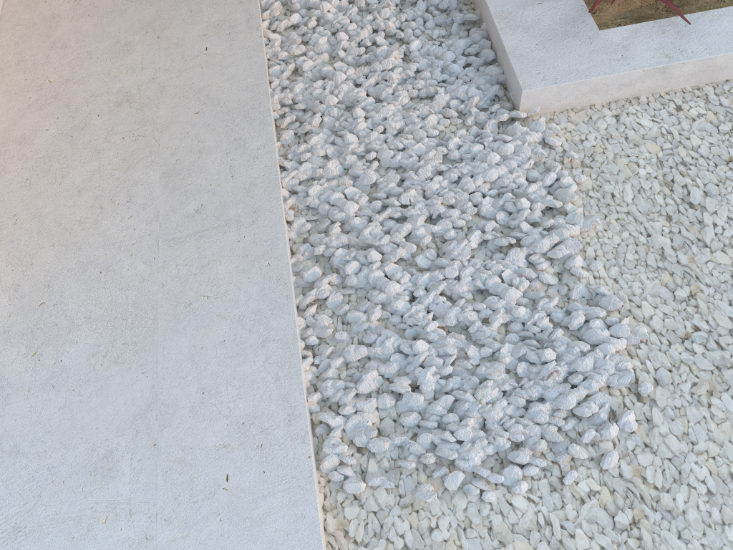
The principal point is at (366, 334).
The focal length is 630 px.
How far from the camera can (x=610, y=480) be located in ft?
5.10

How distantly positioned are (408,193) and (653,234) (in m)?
0.75

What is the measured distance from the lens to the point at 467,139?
2102 mm

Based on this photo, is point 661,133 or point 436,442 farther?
point 661,133

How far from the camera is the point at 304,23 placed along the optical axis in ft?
8.16

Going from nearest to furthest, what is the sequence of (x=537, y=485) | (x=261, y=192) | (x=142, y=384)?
(x=537, y=485)
(x=142, y=384)
(x=261, y=192)

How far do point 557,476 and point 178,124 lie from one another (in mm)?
1706

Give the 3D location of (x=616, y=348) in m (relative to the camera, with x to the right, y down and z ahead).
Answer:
(0.67, 0.04, 1.69)

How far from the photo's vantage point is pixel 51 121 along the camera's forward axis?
90.3 inches

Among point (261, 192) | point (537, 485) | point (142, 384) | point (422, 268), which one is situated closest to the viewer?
point (537, 485)

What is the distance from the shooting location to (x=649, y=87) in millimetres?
2134

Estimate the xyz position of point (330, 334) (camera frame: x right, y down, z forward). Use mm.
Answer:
(-103, -2, 1798)

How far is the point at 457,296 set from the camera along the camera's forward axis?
182 centimetres

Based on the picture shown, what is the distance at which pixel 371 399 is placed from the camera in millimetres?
1687

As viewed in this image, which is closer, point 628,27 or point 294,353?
point 294,353

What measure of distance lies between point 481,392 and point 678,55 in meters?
1.36

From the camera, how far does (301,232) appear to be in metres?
2.00

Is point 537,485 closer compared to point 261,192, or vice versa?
point 537,485

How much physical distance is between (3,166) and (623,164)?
6.87 feet

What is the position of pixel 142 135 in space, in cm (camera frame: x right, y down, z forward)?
(-78, -70, 221)

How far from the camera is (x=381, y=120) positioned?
2185 mm

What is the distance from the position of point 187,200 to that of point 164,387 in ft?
2.17

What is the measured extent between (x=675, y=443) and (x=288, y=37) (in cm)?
199
